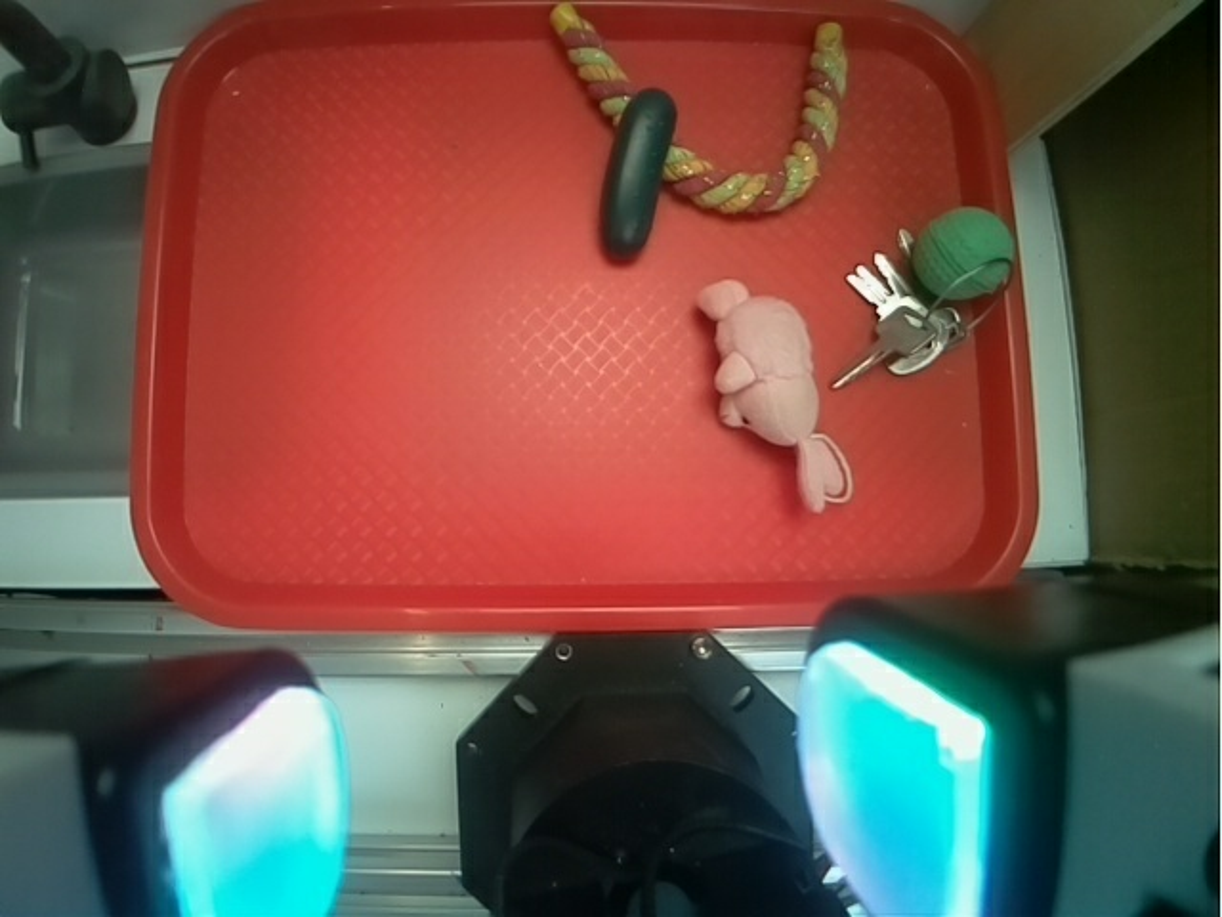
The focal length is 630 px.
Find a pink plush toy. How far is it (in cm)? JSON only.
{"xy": [768, 371], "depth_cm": 25.5}
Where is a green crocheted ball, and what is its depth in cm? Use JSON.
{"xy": [961, 253], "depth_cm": 25.9}
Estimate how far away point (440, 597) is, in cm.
27.5
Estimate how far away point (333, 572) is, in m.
0.280
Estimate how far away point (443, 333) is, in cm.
28.7
